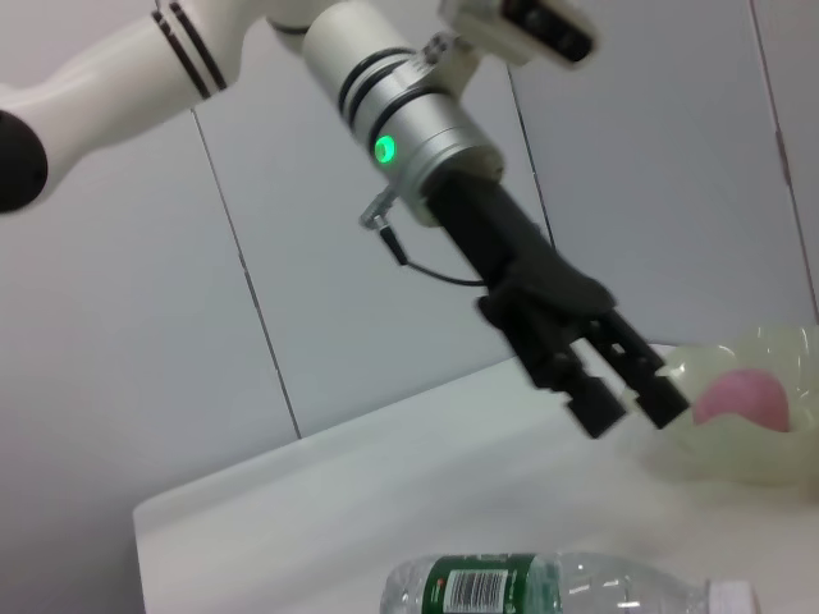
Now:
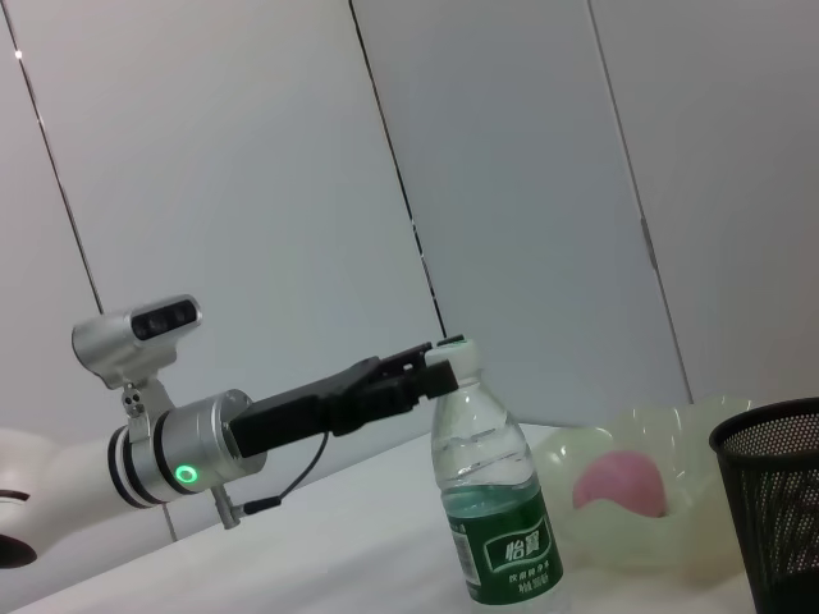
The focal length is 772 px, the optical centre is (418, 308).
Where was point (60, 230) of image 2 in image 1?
[193, 146]
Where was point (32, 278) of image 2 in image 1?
[169, 192]
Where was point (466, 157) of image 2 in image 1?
[587, 69]
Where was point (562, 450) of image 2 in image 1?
[681, 367]
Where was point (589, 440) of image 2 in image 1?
[710, 358]
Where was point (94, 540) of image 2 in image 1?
[228, 434]
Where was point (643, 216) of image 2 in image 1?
[779, 130]
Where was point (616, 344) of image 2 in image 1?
[740, 263]
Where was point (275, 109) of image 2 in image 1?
[392, 22]
